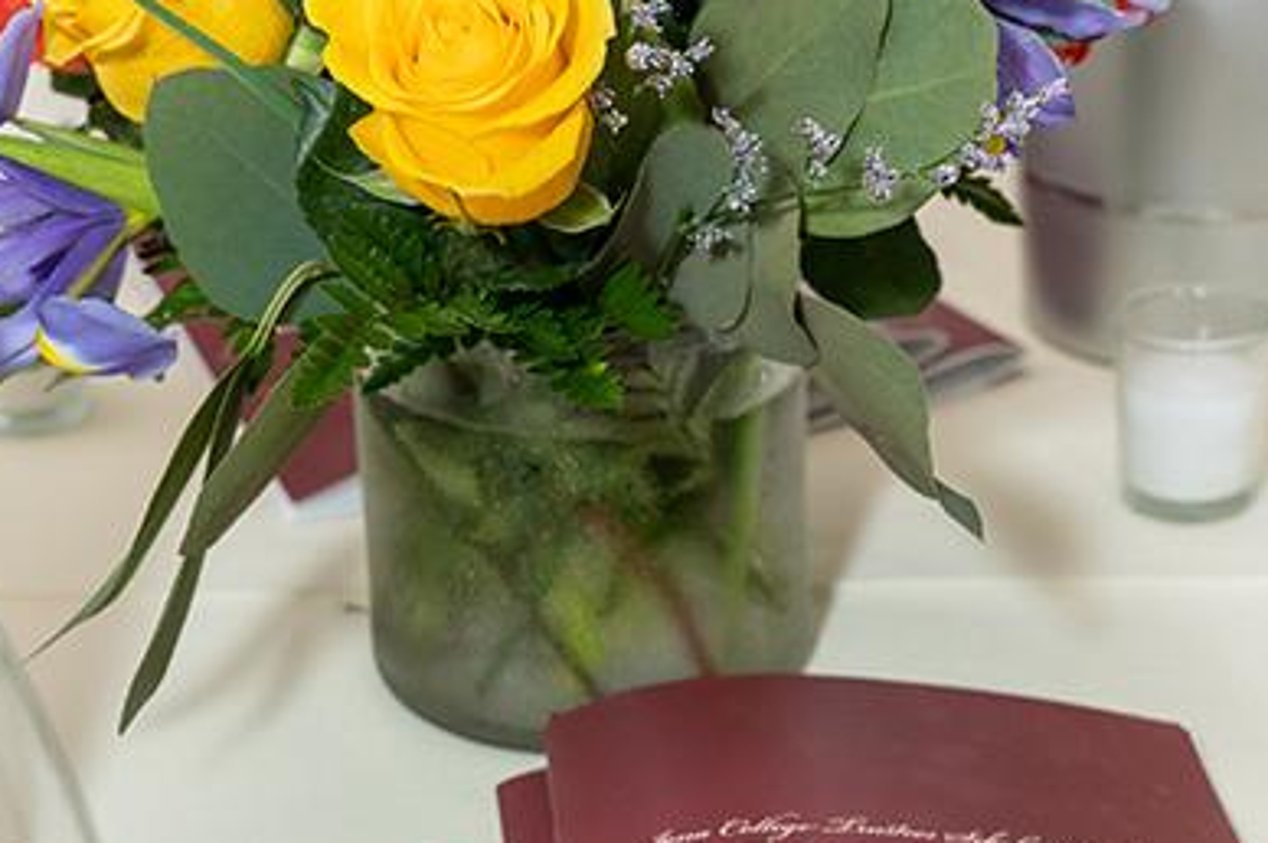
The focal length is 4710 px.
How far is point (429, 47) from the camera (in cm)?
100.9
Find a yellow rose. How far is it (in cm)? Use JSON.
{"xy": [465, 63], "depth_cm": 100.6}
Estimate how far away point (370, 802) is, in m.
1.166
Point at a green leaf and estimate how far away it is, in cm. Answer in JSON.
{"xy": [187, 563], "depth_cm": 110.3}
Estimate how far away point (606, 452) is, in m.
1.137
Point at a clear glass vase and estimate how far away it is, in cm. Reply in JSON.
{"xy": [583, 534], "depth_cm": 114.8}
